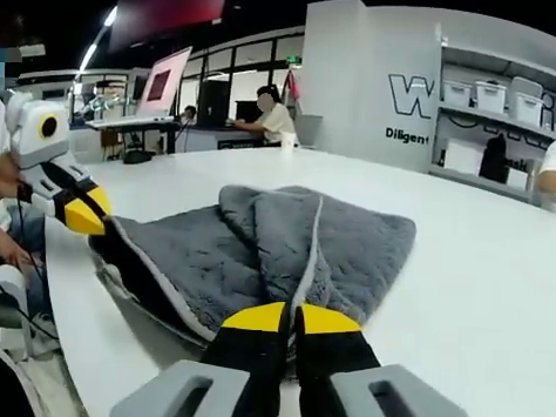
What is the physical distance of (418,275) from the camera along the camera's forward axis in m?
0.235

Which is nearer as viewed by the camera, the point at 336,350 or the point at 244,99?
the point at 336,350

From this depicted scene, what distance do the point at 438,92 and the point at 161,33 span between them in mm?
2013

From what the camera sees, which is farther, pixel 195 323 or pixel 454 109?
pixel 454 109

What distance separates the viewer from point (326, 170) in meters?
0.752

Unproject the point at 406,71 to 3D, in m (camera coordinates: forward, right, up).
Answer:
(2.174, 1.427, 1.503)

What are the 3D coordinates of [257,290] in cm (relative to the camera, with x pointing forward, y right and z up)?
(18.3, -1.6, -6.3)

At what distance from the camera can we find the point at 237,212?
0.289 meters

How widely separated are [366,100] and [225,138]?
1.650 meters

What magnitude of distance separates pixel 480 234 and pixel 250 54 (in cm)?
476.9

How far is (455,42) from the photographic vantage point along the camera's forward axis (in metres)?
1.711

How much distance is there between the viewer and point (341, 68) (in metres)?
2.453

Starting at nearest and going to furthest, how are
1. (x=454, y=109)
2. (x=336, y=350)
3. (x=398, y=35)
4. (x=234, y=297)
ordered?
(x=336, y=350) < (x=234, y=297) < (x=454, y=109) < (x=398, y=35)

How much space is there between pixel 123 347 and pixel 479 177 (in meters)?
2.280

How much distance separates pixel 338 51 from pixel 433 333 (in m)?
3.021

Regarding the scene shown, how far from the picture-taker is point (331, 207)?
0.340 m

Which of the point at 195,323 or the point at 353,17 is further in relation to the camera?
the point at 353,17

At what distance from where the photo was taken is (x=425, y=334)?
0.502ft

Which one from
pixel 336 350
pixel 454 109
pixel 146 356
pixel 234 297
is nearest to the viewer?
pixel 336 350

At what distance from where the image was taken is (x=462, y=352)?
0.412 ft

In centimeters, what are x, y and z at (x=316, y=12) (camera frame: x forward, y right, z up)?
(238.8, 47.2, 246.6)

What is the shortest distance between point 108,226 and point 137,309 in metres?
0.087

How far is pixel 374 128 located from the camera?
2.584 meters
